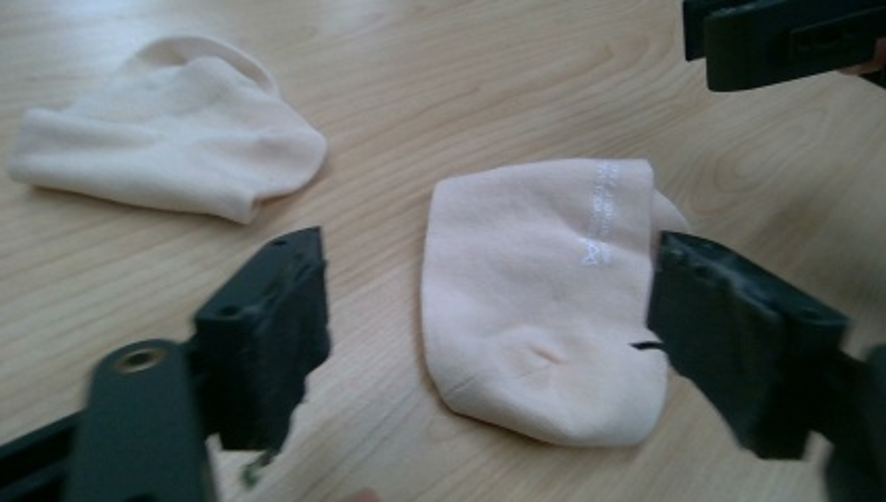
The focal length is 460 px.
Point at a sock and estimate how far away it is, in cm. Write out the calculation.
Pixel: (542, 231)
Edge pixels: (532, 437), (563, 162)
Apparent size = √((563 - 532)² + (437 - 162)²) = 277 px
Physical size ≈ 9.8 cm
Distance from the camera = focal length · physical size / apparent size = 460 · 9.8 / 277 = 16.3 cm
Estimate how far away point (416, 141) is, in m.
0.218
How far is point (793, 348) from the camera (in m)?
0.065
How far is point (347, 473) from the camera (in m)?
0.122
